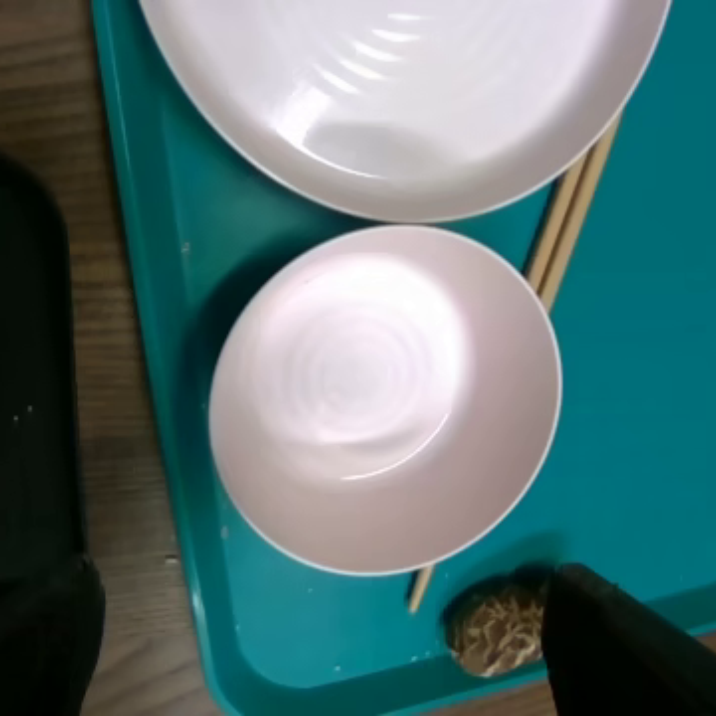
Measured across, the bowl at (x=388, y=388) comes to 0.12 m.
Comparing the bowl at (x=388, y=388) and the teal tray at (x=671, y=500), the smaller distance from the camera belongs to the bowl.
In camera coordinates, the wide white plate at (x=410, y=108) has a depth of 0.23 m.
